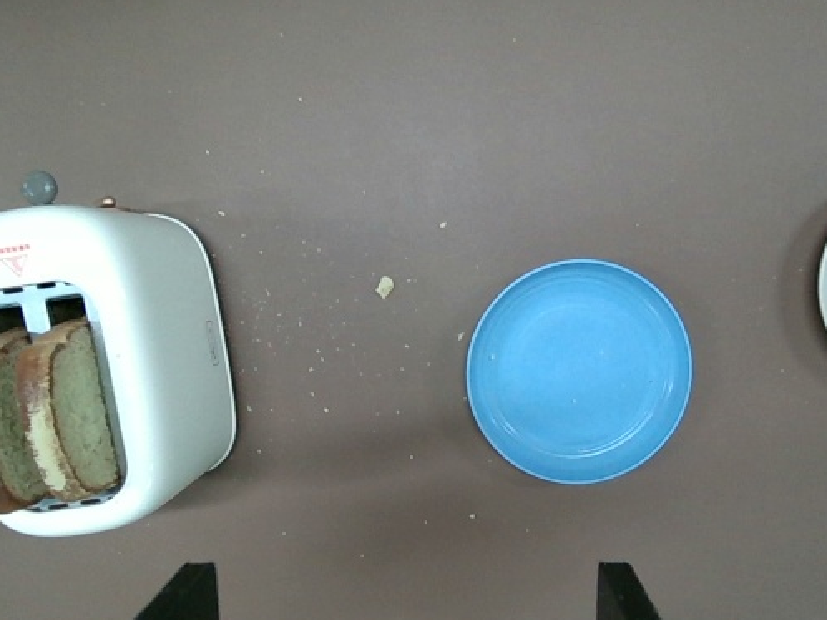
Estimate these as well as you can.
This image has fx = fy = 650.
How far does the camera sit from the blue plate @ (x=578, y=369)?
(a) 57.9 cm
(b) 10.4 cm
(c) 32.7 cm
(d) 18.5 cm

a

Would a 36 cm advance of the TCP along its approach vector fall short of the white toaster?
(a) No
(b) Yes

a

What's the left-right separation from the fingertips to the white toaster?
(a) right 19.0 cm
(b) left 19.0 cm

b

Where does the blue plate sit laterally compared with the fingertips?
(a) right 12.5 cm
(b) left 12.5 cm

a

